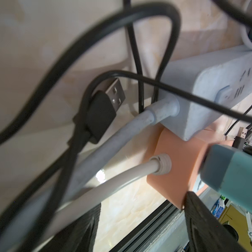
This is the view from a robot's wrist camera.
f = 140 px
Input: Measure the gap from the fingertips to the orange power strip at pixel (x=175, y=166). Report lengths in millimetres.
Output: 33 mm
